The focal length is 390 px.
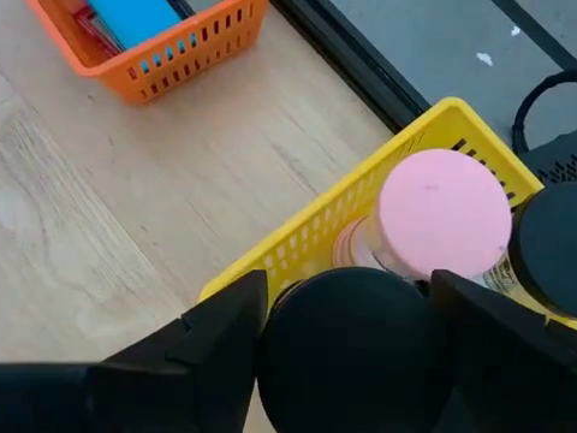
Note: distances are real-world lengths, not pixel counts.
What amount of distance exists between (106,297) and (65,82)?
0.13 meters

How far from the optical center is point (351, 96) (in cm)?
24.7

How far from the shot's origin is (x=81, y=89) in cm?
24.0

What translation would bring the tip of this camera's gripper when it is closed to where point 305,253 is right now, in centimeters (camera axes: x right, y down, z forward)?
(-0.8, -0.1, 8.7)

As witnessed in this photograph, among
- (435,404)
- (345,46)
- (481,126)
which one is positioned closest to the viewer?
(435,404)

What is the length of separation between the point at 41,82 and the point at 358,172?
0.20 meters

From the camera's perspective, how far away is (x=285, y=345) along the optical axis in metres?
0.09

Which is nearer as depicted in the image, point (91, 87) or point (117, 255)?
point (117, 255)

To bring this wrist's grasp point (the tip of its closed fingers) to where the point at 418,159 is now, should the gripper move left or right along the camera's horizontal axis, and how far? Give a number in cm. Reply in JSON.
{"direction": "right", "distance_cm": 2.6}

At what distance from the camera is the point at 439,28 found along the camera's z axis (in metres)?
1.27

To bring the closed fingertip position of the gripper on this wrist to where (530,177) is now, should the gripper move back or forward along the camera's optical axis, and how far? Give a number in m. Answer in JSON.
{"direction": "forward", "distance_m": 0.066}

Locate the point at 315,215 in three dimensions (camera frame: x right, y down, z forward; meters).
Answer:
(0.012, 0.000, 0.171)

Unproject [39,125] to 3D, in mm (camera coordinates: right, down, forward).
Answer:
(-143, -52, 233)

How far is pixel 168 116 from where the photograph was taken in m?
0.24

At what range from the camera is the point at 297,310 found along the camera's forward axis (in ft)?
0.30

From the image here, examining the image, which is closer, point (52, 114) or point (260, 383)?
point (260, 383)

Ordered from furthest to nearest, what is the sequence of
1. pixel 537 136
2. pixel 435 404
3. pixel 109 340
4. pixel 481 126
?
pixel 537 136, pixel 109 340, pixel 481 126, pixel 435 404

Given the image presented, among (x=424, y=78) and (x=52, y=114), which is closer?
(x=52, y=114)

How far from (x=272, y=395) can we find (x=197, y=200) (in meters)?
0.15

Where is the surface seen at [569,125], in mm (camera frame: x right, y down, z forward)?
(884, -286, 1170)

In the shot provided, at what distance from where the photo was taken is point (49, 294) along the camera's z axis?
210mm

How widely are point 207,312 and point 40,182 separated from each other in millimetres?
194

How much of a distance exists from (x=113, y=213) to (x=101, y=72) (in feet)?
0.25

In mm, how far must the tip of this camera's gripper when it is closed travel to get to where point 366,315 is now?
19

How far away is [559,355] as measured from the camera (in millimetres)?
58

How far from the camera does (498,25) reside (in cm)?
128.7

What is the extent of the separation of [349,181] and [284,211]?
6.3cm
